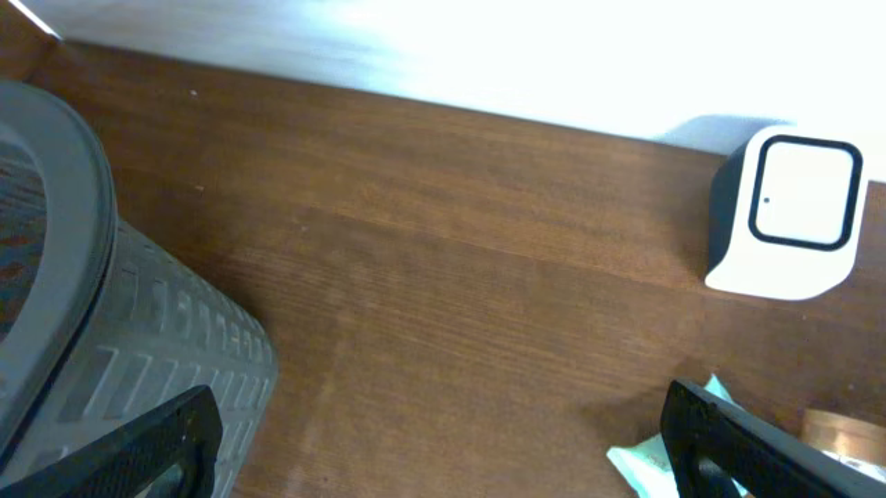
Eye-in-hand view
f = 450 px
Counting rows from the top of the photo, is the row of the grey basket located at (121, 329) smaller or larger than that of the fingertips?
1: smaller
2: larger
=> 1
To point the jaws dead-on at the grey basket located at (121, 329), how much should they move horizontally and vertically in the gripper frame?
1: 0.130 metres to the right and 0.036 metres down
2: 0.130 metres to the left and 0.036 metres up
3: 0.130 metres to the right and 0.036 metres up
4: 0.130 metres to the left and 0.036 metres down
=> 4
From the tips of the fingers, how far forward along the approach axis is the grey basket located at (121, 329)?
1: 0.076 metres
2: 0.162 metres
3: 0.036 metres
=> 1
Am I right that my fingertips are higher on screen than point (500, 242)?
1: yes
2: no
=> 2
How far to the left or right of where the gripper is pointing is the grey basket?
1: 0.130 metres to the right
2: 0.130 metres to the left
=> 2
